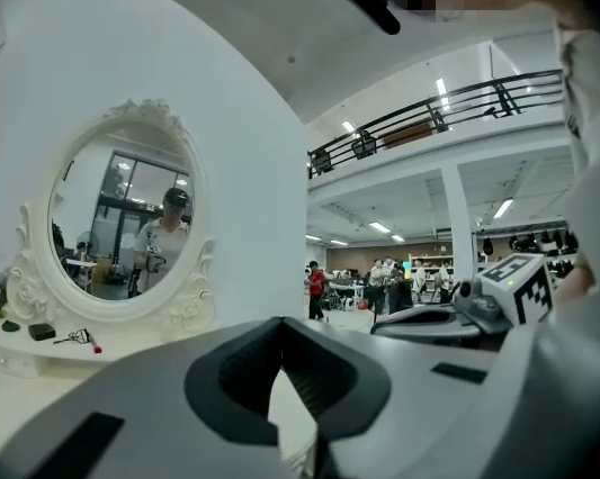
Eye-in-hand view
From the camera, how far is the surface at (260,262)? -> 63.3 centimetres
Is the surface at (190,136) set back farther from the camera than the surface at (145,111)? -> yes
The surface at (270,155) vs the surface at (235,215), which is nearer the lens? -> the surface at (235,215)
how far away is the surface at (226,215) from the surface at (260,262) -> 22.3 centimetres
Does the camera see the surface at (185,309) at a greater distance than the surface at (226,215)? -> no
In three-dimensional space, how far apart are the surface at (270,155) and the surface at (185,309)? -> 65.3 centimetres
